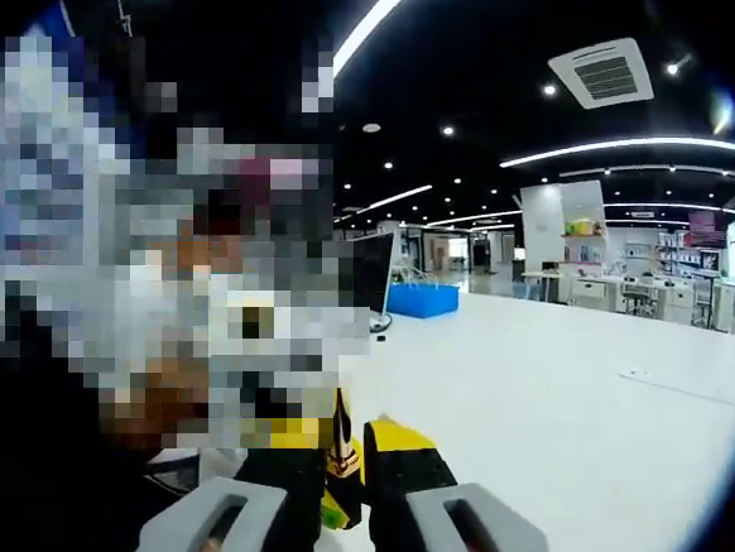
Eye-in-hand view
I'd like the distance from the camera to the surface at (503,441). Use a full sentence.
Along the camera's viewing axis, the surface at (503,441) is 0.218m out.
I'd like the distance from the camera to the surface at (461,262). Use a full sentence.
Along the camera's viewing axis, the surface at (461,262) is 5.097m out.
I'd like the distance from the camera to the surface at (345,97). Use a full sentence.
Along the camera's viewing axis, the surface at (345,97) is 2.427m out.
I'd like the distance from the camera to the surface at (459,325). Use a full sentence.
Along the camera's viewing axis, the surface at (459,325) is 0.710m out.
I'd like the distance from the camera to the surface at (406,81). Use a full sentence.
Along the camera's viewing axis, the surface at (406,81) is 2.166m out.
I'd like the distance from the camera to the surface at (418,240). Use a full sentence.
Along the camera's viewing axis, the surface at (418,240) is 4.983m out.
